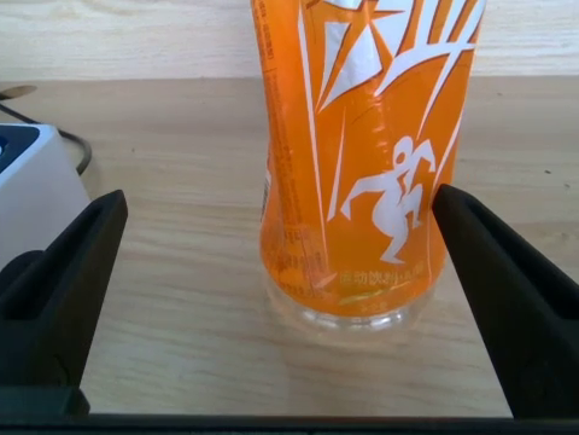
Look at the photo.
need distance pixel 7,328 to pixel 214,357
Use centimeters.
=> 9.7 cm
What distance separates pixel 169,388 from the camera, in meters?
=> 0.145 m
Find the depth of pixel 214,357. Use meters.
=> 0.155 m
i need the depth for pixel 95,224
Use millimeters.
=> 99 mm
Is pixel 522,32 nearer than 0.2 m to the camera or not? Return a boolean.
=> false
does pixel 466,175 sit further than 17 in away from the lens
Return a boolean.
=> false
